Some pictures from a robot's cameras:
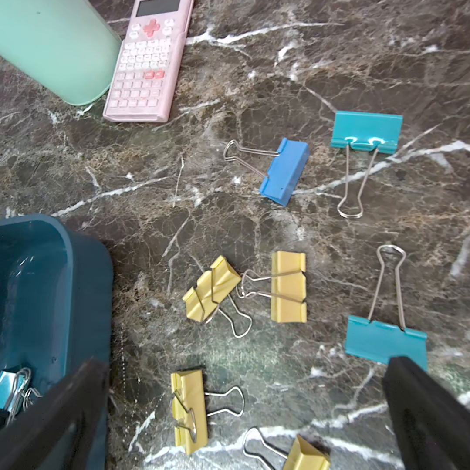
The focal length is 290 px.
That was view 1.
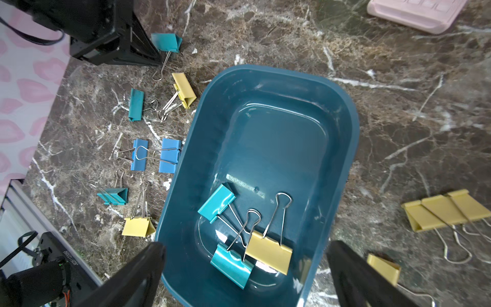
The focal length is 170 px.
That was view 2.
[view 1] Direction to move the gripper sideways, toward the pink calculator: left.
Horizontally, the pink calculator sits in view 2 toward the right.
